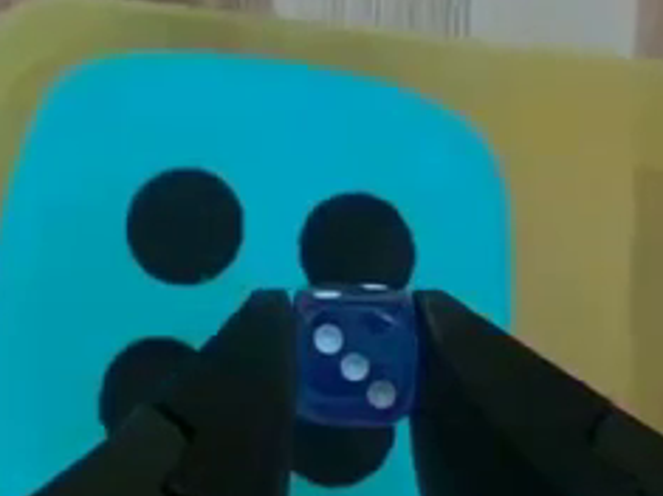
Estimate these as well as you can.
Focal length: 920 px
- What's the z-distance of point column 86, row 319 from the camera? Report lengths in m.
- About 0.131 m
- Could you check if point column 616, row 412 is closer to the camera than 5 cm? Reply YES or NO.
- NO
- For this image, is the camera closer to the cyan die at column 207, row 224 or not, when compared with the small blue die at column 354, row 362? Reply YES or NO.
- NO
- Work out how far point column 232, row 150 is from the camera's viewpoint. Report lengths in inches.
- About 5.3 in
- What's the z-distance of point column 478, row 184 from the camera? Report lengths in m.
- About 0.143 m
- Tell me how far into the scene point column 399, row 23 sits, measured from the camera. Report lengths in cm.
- About 22.6 cm
